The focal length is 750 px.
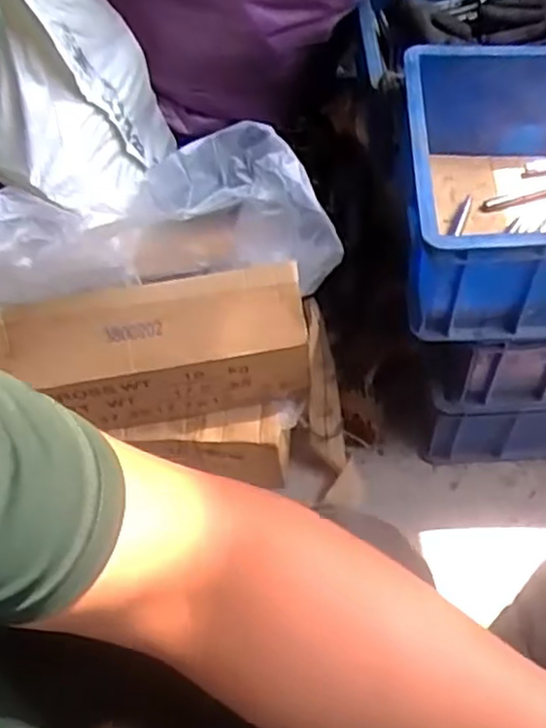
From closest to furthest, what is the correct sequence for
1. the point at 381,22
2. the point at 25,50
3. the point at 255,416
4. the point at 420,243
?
the point at 420,243 < the point at 25,50 < the point at 255,416 < the point at 381,22

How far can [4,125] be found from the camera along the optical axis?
0.848m

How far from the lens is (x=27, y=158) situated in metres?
0.861

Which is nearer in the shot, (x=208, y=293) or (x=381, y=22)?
(x=208, y=293)

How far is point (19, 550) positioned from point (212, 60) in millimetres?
804

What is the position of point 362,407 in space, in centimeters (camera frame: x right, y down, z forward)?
(11.5, 5.6, 95.6)

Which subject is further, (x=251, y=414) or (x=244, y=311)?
(x=251, y=414)

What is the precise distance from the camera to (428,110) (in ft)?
2.904

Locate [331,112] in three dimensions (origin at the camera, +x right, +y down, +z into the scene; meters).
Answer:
(0.085, -0.360, 1.091)

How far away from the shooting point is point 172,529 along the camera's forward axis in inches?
13.59

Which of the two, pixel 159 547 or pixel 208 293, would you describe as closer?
pixel 159 547

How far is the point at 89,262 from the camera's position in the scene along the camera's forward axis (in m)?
0.802

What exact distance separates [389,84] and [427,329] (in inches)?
11.72

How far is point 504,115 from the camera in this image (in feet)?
2.899

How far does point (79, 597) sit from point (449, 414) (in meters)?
0.645

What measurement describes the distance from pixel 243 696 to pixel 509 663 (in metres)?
0.130

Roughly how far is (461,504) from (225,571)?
26.04 inches

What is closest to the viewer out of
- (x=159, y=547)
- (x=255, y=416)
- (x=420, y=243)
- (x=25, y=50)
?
(x=159, y=547)

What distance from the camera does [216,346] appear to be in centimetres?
83.5

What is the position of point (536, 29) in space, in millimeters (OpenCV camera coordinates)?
(335, -424, 960)

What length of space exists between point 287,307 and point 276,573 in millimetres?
500

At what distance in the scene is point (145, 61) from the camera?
38.93 inches

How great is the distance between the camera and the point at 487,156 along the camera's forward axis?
0.917m
